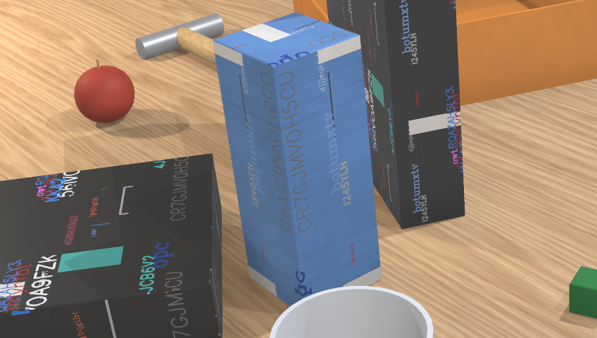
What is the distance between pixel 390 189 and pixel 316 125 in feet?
0.577

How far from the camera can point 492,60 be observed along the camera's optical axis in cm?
103.0

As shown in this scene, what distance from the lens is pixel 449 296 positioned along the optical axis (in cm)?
75.6

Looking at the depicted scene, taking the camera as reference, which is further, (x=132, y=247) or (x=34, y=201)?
(x=34, y=201)

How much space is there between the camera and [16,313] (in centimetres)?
70.4

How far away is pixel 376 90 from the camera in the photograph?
834 mm

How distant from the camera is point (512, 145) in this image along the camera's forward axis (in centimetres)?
95.6

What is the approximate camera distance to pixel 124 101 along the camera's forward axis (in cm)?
108.1

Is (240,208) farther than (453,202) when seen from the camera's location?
No

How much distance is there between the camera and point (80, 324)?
2.335ft

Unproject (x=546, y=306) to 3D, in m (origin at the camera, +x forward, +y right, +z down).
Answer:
(0.733, 0.174, 0.096)

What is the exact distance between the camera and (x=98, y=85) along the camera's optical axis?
1.070 meters

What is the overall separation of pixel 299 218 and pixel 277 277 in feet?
0.230

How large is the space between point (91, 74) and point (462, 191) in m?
0.435

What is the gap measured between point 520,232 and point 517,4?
52.9 cm

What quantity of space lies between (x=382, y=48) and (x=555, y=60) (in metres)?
0.322

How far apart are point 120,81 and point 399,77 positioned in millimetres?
392

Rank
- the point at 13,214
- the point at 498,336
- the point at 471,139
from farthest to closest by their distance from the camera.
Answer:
the point at 471,139 > the point at 13,214 > the point at 498,336

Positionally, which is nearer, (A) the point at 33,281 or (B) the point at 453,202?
(A) the point at 33,281

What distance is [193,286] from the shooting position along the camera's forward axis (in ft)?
2.315

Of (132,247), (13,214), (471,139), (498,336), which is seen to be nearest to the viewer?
(498,336)

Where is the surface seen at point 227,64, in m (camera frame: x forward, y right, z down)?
(0.714, -0.049, -0.071)

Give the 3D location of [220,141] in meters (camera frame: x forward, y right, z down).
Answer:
(1.033, -0.077, -0.027)
